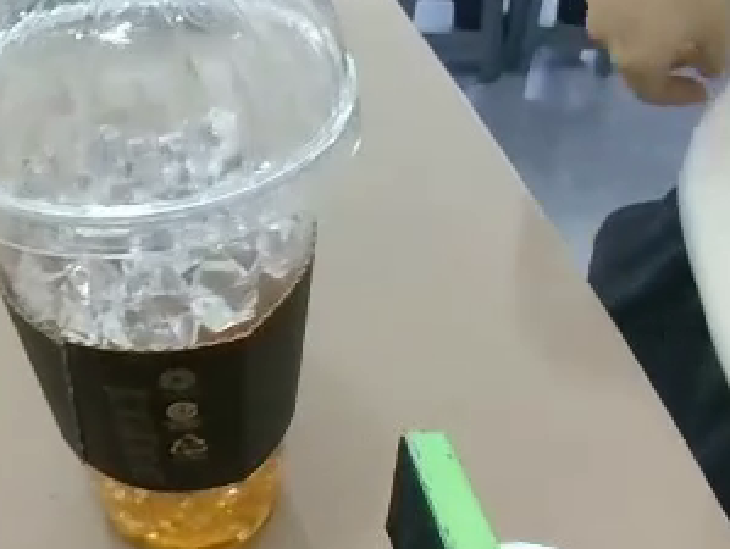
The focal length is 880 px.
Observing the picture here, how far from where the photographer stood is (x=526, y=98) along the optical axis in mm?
2175

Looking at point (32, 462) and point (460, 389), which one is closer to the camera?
point (32, 462)

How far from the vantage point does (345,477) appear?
0.285 m

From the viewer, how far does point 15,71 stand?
14.9 cm

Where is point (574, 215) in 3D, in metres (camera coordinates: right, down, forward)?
(0.448, -0.118, 1.850)

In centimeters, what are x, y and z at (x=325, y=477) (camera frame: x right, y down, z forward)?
(-1.2, 6.6, 28.4)

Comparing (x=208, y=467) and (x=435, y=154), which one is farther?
(x=435, y=154)

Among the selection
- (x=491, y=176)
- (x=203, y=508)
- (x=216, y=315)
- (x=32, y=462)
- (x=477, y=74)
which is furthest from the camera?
(x=477, y=74)

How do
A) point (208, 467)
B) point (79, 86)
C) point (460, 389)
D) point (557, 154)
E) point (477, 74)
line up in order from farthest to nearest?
point (477, 74) → point (557, 154) → point (460, 389) → point (208, 467) → point (79, 86)

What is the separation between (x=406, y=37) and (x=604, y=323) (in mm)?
235

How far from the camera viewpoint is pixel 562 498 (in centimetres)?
28.3

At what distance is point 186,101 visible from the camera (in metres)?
0.150

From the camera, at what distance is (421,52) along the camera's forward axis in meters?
0.492

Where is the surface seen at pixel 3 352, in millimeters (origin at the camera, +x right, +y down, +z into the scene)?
(-133, 31, 308)

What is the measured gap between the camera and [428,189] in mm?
399

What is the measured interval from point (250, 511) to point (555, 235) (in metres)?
0.195

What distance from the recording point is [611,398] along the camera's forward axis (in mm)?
316

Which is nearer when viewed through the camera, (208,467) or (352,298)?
(208,467)

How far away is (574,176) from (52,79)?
1.891m

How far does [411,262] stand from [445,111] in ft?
0.384

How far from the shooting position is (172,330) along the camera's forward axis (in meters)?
0.176

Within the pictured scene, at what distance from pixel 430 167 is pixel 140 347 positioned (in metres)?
0.256

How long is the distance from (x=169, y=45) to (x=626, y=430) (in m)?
0.224
